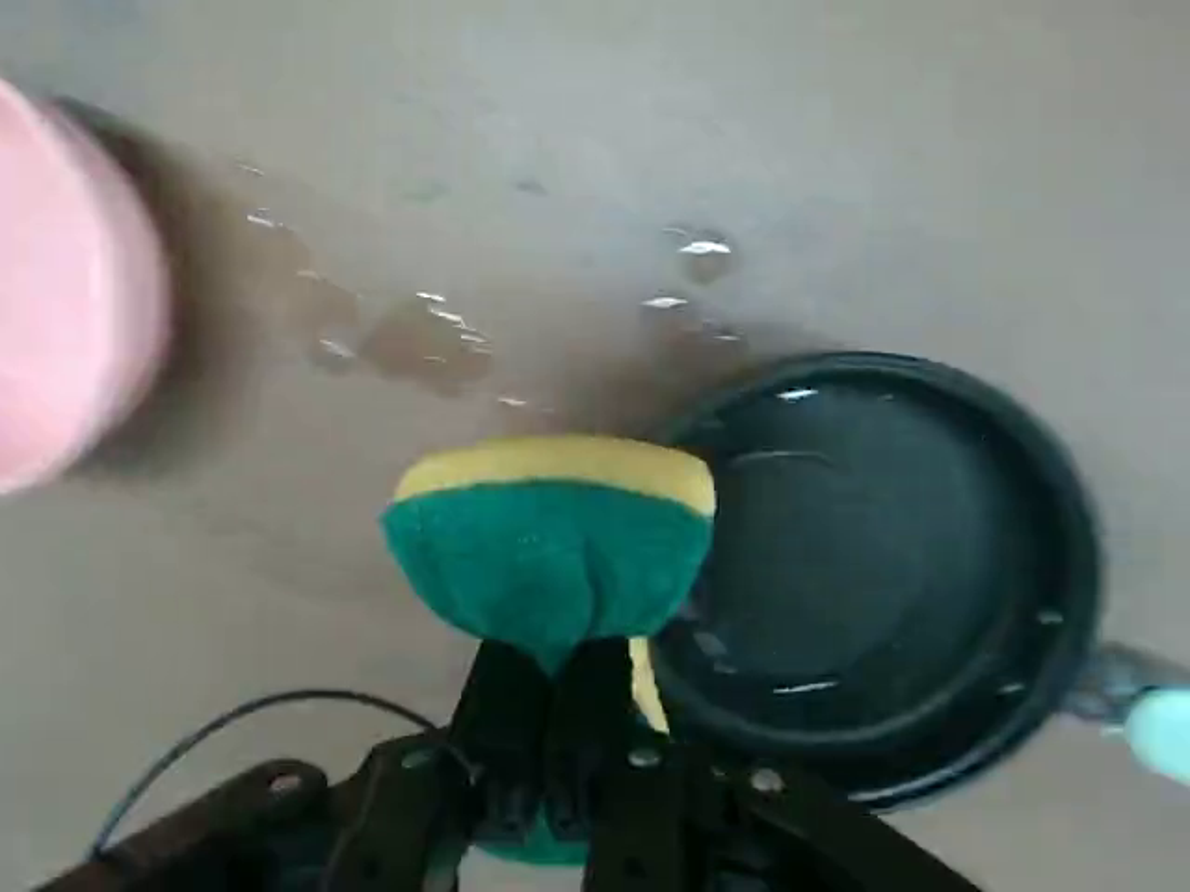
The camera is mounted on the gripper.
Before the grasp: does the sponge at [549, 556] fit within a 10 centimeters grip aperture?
Yep

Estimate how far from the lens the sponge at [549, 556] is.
13.8 centimeters

